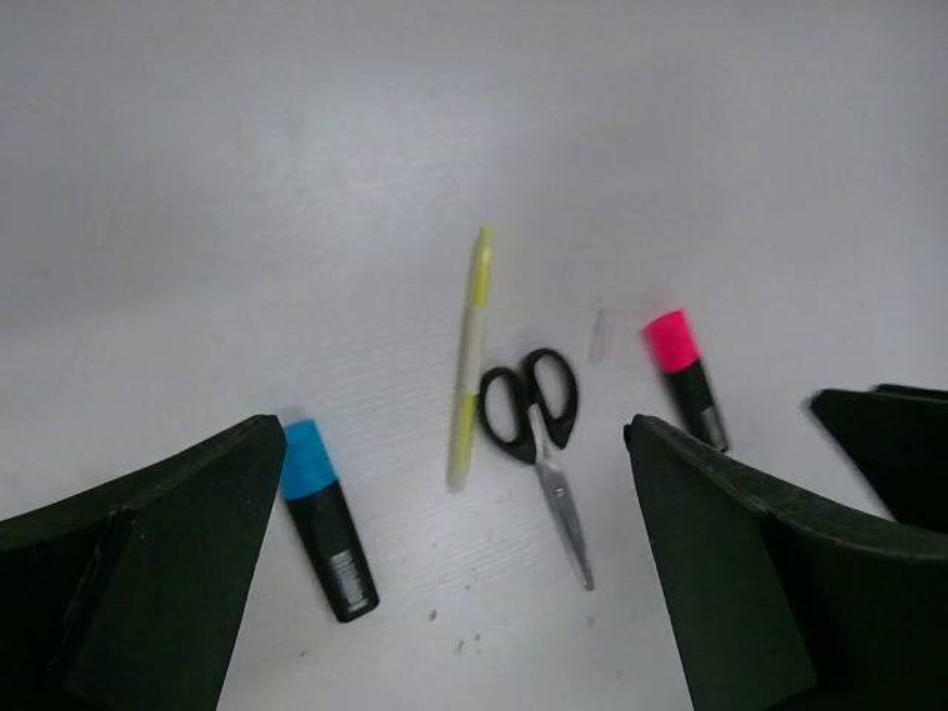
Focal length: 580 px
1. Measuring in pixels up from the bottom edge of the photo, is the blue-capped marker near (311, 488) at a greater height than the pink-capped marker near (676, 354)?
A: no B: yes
A: no
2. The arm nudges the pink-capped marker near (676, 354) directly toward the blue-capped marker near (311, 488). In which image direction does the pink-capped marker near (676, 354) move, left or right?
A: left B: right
A: left
